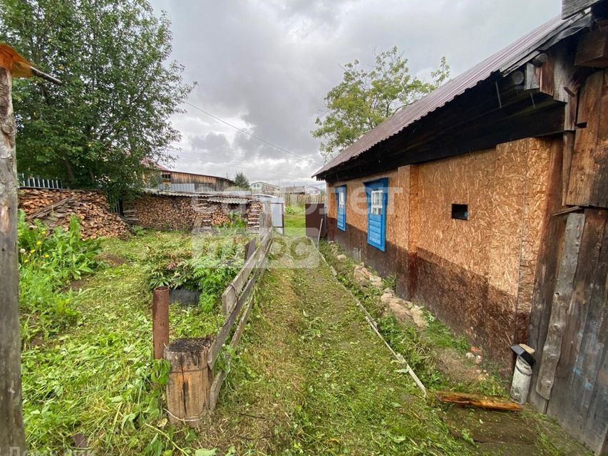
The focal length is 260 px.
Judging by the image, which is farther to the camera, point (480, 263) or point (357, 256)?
point (357, 256)

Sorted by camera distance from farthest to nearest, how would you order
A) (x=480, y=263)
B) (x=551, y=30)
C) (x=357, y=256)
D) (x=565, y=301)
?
(x=357, y=256) → (x=480, y=263) → (x=565, y=301) → (x=551, y=30)

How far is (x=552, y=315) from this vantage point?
241 centimetres

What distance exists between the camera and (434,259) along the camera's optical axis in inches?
167

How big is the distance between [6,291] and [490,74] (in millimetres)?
3546

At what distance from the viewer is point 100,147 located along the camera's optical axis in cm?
918

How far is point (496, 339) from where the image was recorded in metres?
2.92

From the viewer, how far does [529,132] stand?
2.52 metres

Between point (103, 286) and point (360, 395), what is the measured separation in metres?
4.58

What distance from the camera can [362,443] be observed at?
7.25 feet

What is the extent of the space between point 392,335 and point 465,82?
3.80 metres

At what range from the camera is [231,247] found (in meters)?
4.89

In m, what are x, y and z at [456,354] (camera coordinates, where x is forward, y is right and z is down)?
(3.29, 1.87, 1.56)

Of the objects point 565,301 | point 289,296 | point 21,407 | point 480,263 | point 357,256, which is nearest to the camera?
point 21,407

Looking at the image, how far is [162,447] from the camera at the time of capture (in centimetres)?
167

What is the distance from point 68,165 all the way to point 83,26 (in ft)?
16.4

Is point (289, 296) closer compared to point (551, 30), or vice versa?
point (551, 30)

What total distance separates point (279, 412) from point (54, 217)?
9.72 metres

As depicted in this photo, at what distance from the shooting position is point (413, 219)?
4690mm

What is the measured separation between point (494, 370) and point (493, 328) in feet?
1.47

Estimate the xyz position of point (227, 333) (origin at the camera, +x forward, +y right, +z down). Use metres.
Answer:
(2.36, -0.72, 0.98)

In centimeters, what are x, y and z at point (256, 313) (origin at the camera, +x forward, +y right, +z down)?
(364, -69, 122)

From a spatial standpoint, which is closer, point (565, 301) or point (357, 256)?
point (565, 301)
